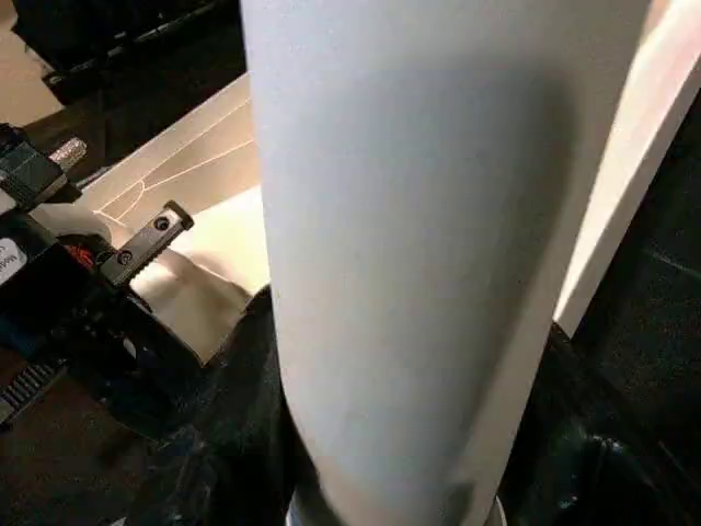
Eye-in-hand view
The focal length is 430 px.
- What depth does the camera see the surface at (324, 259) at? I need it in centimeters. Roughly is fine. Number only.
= 5
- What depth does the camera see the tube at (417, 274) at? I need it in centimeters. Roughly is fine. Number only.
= 5
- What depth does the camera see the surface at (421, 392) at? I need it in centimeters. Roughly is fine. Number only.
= 6
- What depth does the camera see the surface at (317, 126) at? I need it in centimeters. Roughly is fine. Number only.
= 5
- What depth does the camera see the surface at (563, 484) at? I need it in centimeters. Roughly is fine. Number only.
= 7
